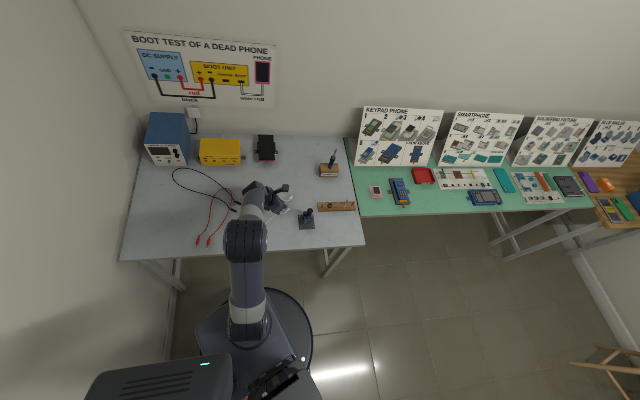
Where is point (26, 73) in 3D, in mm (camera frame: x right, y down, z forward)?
(-687, -296, 633)

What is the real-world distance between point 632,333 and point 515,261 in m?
0.872

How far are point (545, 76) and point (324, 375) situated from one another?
1979mm

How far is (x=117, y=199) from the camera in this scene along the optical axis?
102.9cm

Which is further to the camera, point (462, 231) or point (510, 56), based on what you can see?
point (462, 231)

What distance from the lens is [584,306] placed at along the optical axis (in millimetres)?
2174

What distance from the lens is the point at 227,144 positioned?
1222mm

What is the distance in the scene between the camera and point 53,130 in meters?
0.713

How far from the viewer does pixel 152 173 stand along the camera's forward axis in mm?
1174

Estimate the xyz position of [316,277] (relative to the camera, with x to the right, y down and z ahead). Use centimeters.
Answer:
(-2.4, 54.1, 189.0)

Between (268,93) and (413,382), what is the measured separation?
73.38 inches

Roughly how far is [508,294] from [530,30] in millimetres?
1848

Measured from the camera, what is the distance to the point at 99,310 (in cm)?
89.6

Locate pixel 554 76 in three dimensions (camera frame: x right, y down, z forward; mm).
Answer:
(1134, -597, 1310)

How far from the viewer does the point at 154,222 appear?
42.31 inches

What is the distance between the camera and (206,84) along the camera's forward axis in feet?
3.611

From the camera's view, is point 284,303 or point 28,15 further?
point 284,303

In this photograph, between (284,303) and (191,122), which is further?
(284,303)

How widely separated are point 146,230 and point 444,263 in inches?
79.04

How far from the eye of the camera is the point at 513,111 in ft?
4.912

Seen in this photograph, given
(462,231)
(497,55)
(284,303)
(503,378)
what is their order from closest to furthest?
(497,55)
(284,303)
(503,378)
(462,231)

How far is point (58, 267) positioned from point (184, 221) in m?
0.417

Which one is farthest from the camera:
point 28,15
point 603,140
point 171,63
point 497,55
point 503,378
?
point 503,378
